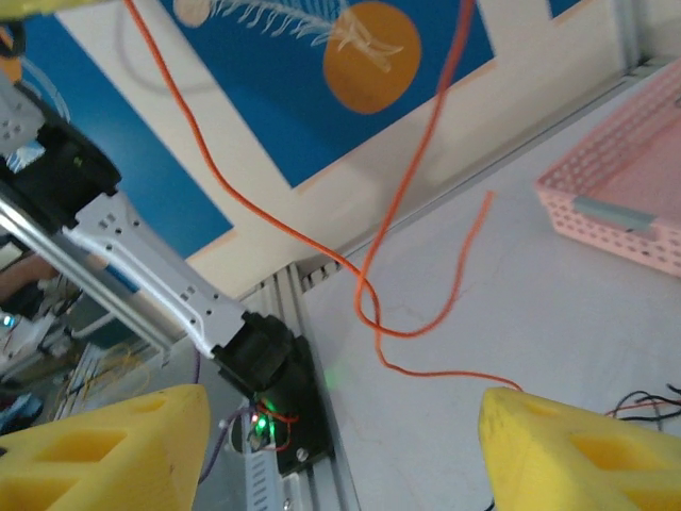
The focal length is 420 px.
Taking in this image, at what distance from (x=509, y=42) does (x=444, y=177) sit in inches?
9.70

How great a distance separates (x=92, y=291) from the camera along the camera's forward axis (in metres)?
0.72

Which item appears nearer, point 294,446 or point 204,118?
point 294,446

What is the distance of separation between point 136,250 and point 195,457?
376 millimetres

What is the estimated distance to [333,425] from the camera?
49.0cm

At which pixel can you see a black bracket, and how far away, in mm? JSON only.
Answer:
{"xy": [266, 357], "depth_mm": 459}

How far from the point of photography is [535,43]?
70.7cm

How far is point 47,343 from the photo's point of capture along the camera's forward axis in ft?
3.74

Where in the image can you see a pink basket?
(623, 197)

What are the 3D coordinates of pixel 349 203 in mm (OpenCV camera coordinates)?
(21, -96, 776)

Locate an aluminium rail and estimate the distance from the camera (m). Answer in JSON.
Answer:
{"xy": [309, 484], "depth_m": 0.450}

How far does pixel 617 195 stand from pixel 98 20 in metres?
0.72

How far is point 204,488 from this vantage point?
52.1 cm

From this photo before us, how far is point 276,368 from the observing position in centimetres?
46.9

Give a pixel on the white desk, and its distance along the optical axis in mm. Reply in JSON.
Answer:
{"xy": [511, 319], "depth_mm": 469}

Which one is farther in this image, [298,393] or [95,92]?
[95,92]

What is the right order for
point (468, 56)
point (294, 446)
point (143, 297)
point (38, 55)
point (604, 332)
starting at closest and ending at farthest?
point (604, 332)
point (294, 446)
point (38, 55)
point (468, 56)
point (143, 297)

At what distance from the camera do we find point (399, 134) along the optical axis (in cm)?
73.1

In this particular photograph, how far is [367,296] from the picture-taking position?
24.71 inches

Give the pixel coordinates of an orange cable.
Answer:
(367,287)

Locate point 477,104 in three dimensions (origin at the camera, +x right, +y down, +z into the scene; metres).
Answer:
(0.246, -0.267, 0.737)

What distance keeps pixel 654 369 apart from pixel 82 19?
0.77m
